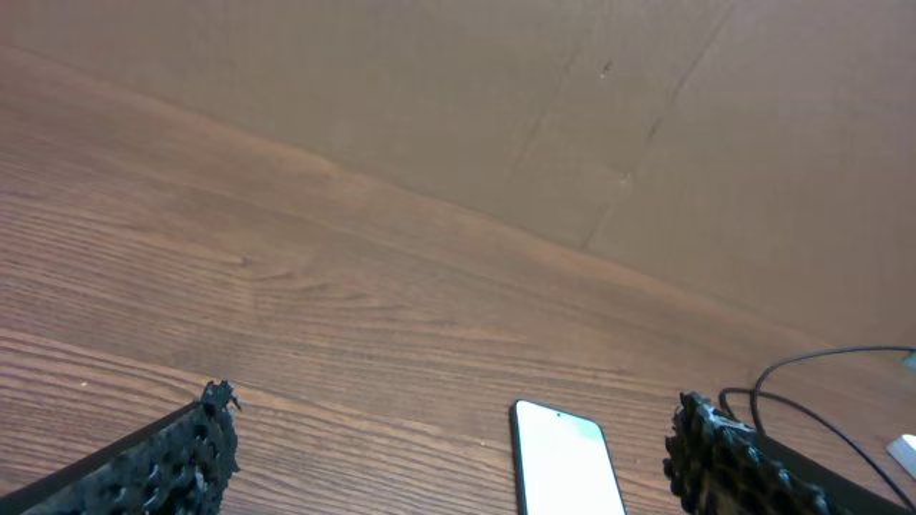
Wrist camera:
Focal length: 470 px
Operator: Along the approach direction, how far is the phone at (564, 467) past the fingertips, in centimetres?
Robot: Approximately 15.3 centimetres
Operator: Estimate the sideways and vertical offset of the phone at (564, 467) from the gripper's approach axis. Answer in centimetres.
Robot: Right: 7.3 centimetres / down: 19.8 centimetres
